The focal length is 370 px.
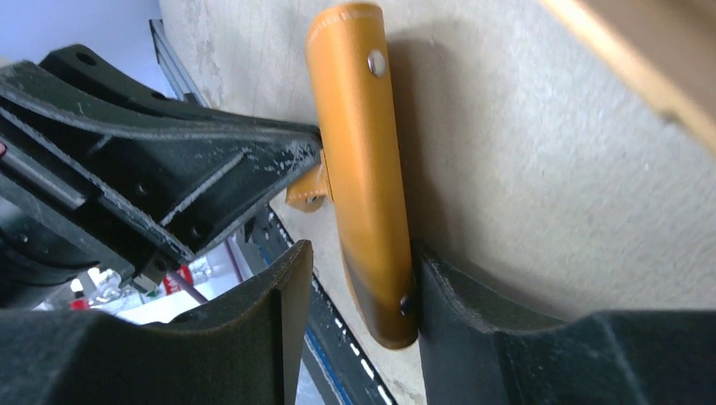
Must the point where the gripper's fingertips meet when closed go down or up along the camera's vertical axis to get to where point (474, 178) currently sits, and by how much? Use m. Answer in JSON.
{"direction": "up", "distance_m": 0.025}

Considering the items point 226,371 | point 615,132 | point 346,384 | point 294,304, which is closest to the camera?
point 226,371

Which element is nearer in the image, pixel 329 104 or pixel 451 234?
pixel 329 104

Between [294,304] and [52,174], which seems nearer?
[294,304]

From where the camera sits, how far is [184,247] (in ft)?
0.553

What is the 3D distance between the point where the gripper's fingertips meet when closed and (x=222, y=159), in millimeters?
71

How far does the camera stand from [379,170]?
0.373 ft

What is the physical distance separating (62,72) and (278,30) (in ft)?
0.340

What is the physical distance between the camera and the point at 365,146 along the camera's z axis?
0.111 meters

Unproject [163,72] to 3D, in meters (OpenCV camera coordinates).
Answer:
(-0.314, -0.211, 0.566)

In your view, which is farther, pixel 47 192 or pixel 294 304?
pixel 47 192

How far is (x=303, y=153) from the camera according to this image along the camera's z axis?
0.533 ft

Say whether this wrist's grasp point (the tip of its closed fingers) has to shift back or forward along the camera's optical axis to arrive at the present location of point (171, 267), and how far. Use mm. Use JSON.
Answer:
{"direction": "forward", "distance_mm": 24}

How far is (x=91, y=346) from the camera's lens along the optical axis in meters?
0.033

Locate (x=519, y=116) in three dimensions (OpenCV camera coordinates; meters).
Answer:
(0.041, -0.025, 0.098)

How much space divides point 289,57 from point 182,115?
0.231 feet

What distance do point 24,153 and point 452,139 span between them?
0.506ft

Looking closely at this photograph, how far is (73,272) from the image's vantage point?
0.180 metres

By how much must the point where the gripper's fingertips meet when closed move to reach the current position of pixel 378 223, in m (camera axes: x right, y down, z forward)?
(0.006, -0.010, -0.032)

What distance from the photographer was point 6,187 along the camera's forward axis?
0.445 feet

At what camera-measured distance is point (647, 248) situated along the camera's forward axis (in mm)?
81

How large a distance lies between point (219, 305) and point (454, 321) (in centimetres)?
5.1

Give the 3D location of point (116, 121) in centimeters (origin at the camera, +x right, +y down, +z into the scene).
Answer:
(-9.6, -3.4, 14.1)

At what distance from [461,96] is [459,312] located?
67 millimetres

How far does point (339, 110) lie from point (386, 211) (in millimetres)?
34

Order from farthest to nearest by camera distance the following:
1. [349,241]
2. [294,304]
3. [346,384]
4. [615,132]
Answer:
[346,384] → [349,241] → [294,304] → [615,132]

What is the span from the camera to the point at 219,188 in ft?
0.548
